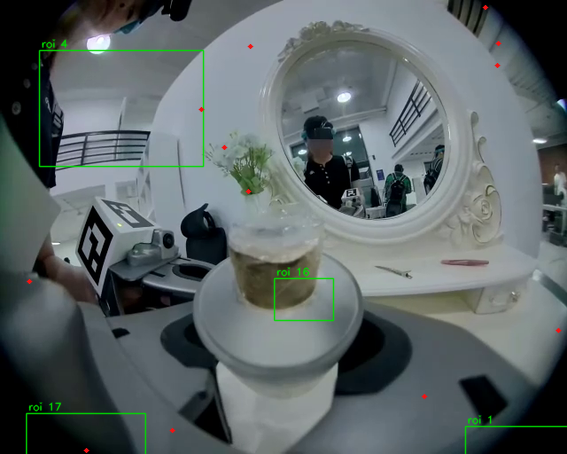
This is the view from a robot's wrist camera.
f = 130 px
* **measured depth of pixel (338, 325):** 6.1 cm
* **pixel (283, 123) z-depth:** 34.8 cm
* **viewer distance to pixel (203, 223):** 57.0 cm
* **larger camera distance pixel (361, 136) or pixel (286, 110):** Pixel (286, 110)
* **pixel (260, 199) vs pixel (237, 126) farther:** Pixel (237, 126)
